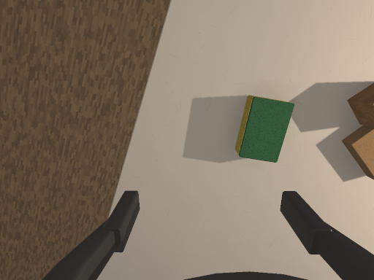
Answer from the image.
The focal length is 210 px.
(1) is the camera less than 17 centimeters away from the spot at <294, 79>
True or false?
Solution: false
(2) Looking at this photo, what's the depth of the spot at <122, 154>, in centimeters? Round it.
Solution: about 114 centimeters
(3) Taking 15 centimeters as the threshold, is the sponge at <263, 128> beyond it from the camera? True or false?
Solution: true
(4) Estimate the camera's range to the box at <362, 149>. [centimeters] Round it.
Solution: about 38 centimeters
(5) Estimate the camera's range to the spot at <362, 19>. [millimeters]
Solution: about 341 millimeters
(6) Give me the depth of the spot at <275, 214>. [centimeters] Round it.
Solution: about 45 centimeters
